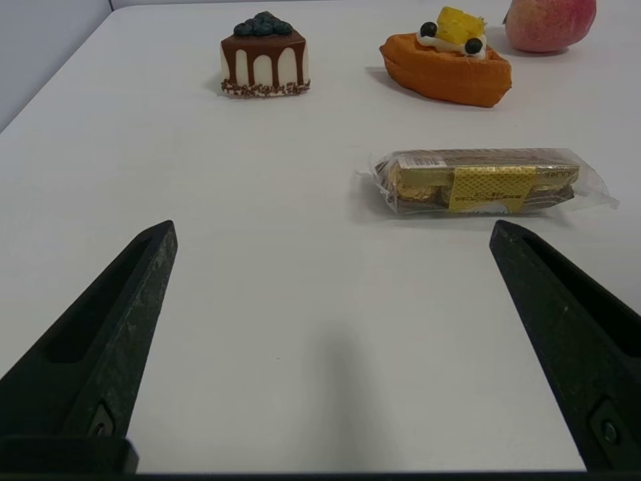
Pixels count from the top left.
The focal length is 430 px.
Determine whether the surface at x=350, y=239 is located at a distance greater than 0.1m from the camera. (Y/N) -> Y
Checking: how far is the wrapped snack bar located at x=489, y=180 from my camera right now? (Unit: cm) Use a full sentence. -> The wrapped snack bar located at x=489, y=180 is at a depth of 23.7cm.
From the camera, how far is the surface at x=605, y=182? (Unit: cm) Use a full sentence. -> From where the picture was taken, the surface at x=605, y=182 is about 28.5cm away.
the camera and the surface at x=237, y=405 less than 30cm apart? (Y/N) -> Y
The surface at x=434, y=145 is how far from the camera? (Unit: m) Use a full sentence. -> In camera coordinates, the surface at x=434, y=145 has a depth of 0.314m.
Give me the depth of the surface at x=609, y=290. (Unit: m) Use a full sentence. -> The surface at x=609, y=290 has a depth from the camera of 0.220m.
